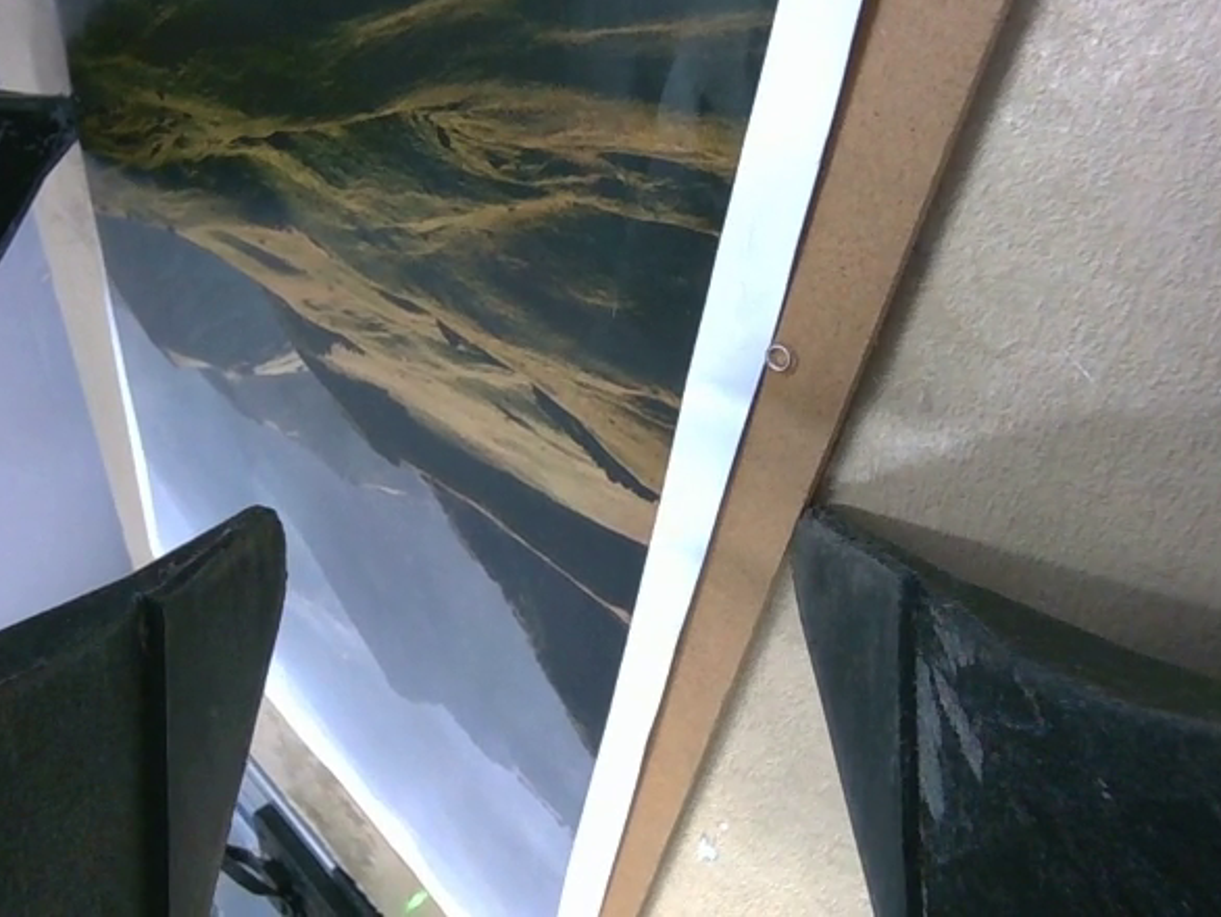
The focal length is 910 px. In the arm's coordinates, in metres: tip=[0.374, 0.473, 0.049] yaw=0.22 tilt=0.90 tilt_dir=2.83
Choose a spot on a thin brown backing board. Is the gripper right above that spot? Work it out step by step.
Thin brown backing board: at (840, 334)
Where the gripper would land: (660, 463)
Error right in the picture ≈ 0.031 m
Error up in the picture ≈ 0.035 m
Picture right, in the arm's axes = (cos(yaw), sin(yaw)) = (cos(0.22), sin(0.22)) = (0.976, 0.218)
Picture up, in the arm's axes = (-sin(yaw), cos(yaw)) = (-0.218, 0.976)
Move = error right × picture right + error up × picture up = 0.031 × (0.976, 0.218) + 0.035 × (-0.218, 0.976) = (0.023, 0.041) m
Target = tip + move = (0.374, 0.473) + (0.023, 0.041) = (0.397, 0.514) m
Distance to move = √(0.023² + 0.041²) = 0.047 m
Lined up (within 0.02 m)? 0.047 ≥ 0.02, so no
